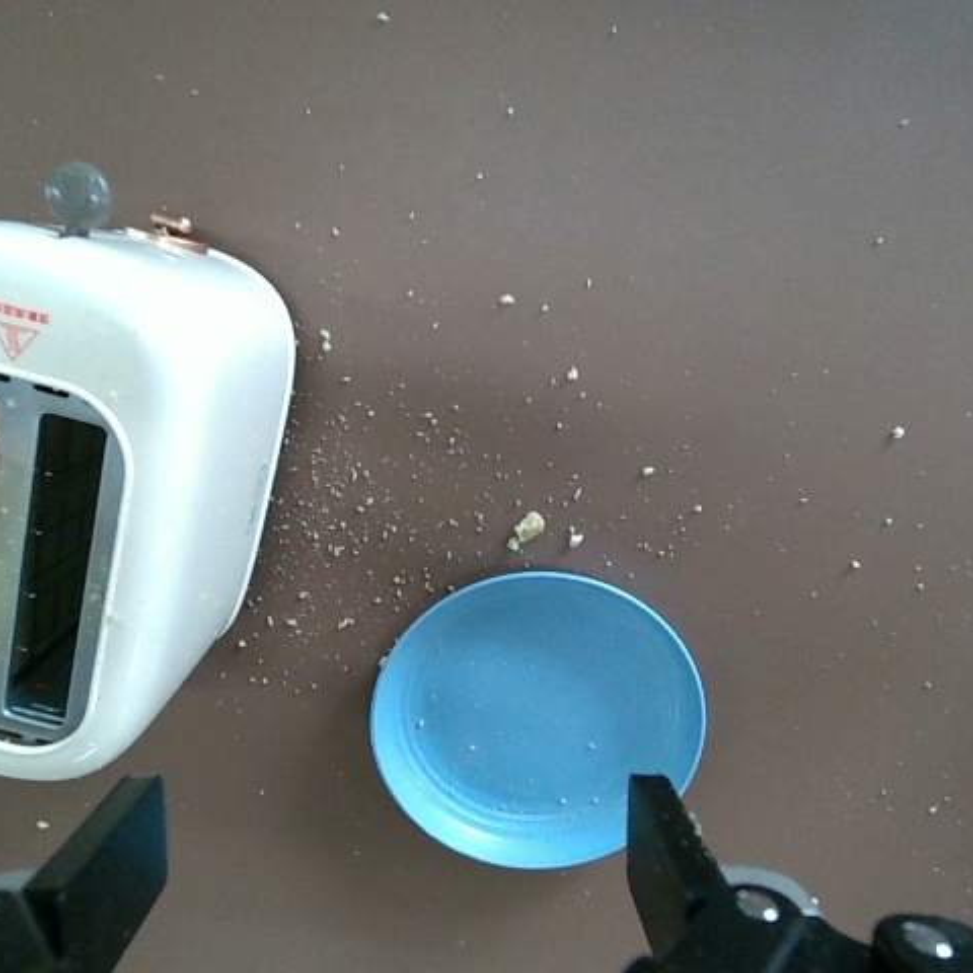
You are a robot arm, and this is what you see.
My fingers need to get to the white toaster located at (181, 406). Left or right, up or down, forward or back, by how much each (inches)?
left: 3.4 inches, up: 3.3 inches and forward: 5.0 inches

